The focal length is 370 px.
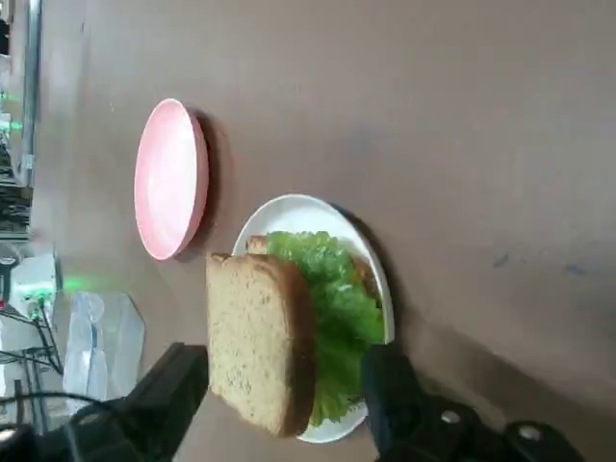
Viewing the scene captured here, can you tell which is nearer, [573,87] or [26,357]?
[573,87]

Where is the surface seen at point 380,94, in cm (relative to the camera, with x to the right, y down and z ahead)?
(4.7, -9.5, 25.3)

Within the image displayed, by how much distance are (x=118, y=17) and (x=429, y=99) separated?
73.8 cm

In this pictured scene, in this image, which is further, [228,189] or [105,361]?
[105,361]

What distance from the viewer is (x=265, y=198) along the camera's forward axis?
0.349m

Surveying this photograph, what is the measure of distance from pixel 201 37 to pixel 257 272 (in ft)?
1.186

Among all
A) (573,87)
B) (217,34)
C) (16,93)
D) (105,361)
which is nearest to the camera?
(573,87)

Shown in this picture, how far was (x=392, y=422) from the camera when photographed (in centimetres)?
9.7

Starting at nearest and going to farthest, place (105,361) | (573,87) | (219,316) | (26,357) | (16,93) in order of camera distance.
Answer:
(573,87) → (219,316) → (105,361) → (26,357) → (16,93)

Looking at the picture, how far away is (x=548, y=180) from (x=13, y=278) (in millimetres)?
1314

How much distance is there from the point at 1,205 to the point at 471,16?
16.662ft

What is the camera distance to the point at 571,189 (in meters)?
0.171

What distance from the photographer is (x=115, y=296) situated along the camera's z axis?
2.082ft

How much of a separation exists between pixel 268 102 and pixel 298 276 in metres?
0.202

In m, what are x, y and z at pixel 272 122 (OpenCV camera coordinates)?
(-0.035, -0.103, 0.343)

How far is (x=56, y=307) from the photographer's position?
1.123 metres

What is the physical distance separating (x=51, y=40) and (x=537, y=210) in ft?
5.477

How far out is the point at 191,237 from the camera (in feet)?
1.397

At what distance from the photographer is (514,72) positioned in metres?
0.190

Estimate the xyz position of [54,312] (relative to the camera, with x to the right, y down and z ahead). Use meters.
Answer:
(-0.782, 0.236, 1.124)

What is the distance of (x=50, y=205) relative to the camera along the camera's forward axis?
1.298 m

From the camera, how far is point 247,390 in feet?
0.778
